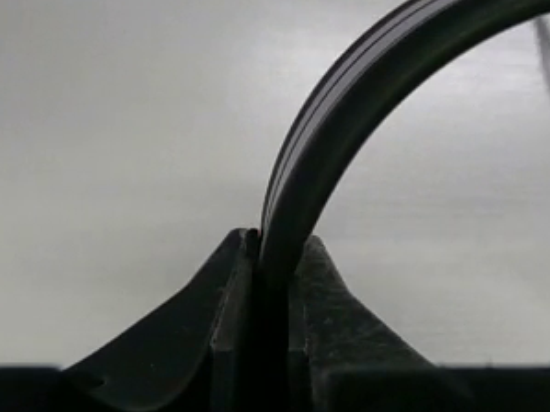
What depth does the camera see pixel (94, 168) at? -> 0.336 meters
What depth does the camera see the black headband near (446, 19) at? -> 0.109 meters
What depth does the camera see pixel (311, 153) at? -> 0.113 meters
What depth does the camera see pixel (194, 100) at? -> 0.342 meters
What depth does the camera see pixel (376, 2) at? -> 0.355 meters
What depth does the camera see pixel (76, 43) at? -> 0.336 meters
